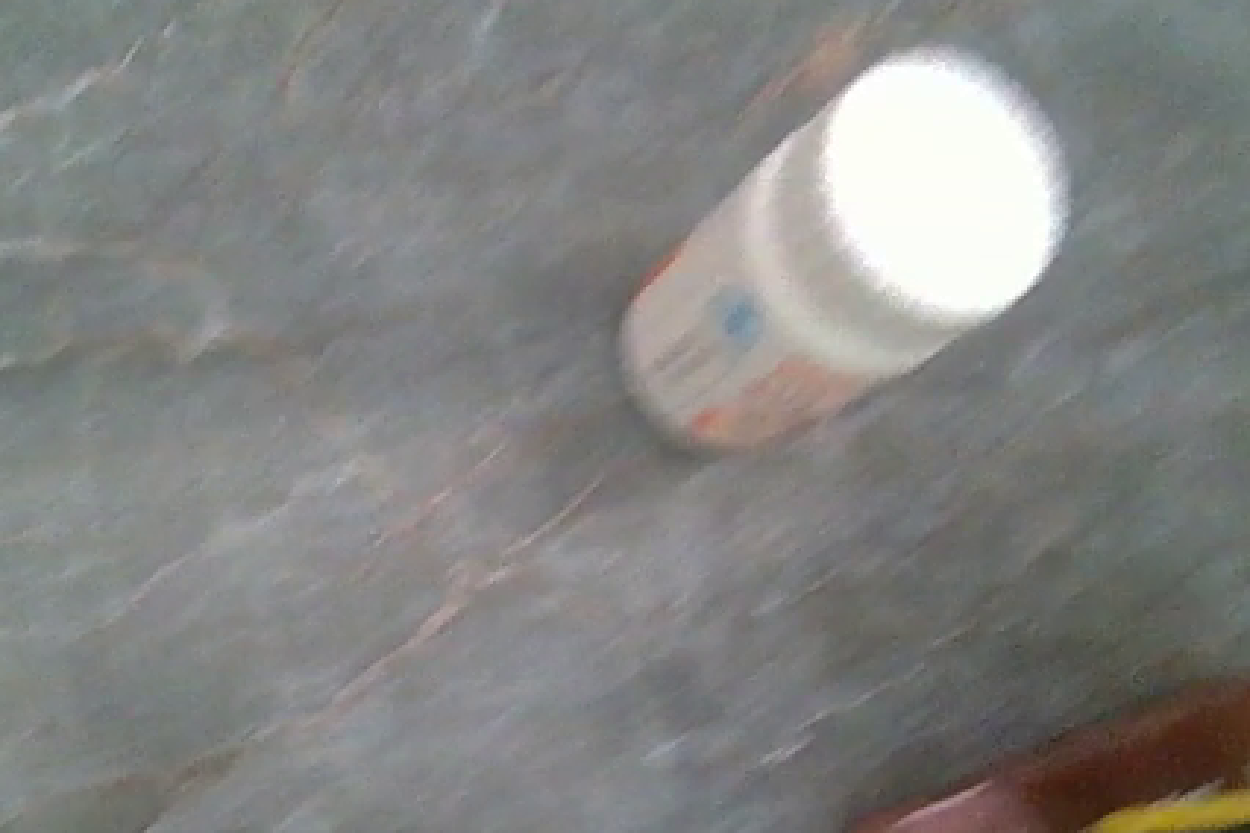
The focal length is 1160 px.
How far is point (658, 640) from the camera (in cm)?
23.7
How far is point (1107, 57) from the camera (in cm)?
29.3
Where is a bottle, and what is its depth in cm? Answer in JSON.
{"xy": [852, 241], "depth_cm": 16.6}
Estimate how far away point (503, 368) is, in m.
0.234
